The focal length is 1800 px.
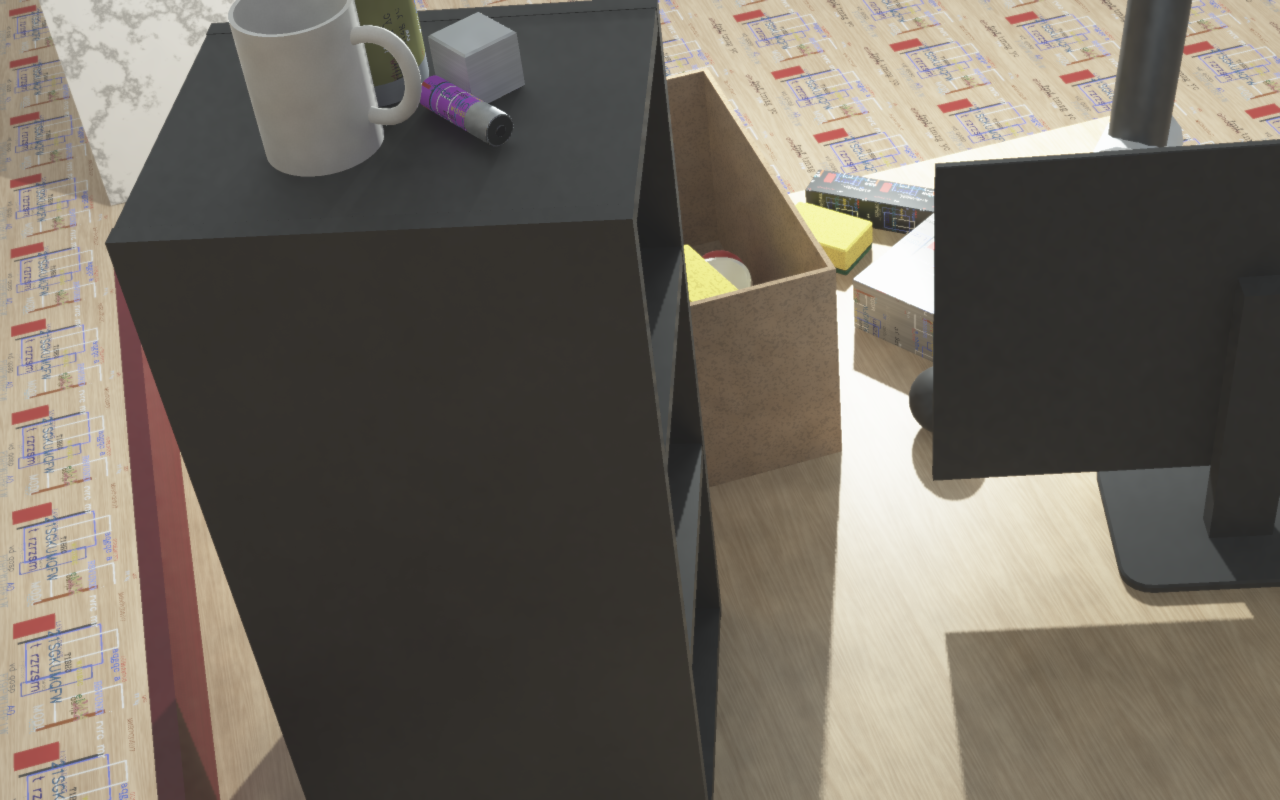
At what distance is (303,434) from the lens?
1.144m

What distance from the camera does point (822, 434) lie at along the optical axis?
5.645 feet

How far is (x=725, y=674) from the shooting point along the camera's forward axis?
5.070 ft

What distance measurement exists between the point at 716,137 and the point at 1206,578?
26.93 inches

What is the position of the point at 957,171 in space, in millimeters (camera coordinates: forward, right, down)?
(1381, 243, -175)

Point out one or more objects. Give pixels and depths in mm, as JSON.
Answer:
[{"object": "mug", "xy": [316, 82], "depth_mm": 1047}, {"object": "box", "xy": [872, 200], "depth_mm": 1987}]

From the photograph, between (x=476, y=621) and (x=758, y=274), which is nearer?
(x=476, y=621)

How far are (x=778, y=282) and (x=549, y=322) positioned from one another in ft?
1.812

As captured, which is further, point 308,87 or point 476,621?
point 476,621

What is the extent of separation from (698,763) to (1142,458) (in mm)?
506

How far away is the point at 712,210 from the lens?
1991mm

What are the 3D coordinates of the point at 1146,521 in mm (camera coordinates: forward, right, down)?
(1617, 454, 109)

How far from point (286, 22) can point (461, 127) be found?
123mm

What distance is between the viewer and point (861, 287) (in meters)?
1.839

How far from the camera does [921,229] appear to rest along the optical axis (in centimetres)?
189.4

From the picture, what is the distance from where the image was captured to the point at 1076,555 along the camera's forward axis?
160.8 cm

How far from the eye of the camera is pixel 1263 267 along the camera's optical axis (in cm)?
143.3
